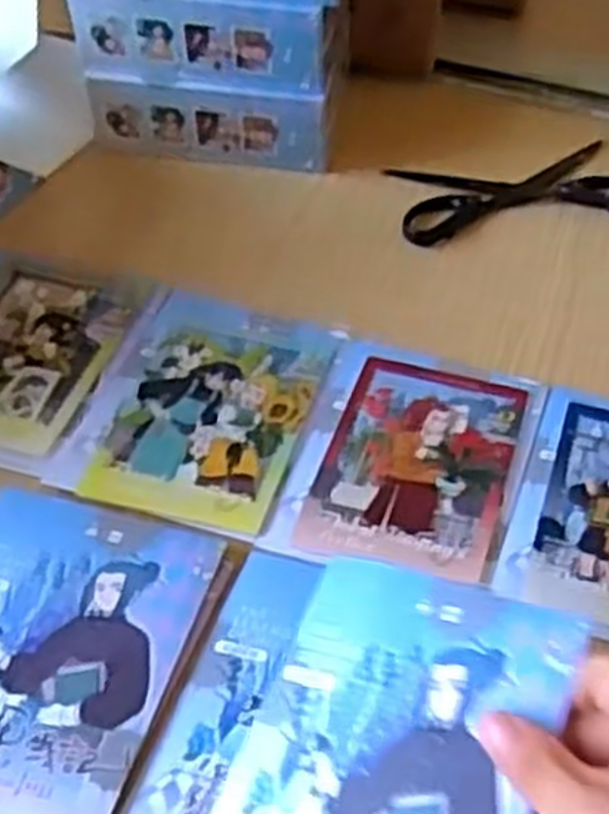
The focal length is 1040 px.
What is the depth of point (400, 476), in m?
0.518
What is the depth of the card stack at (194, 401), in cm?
53.7
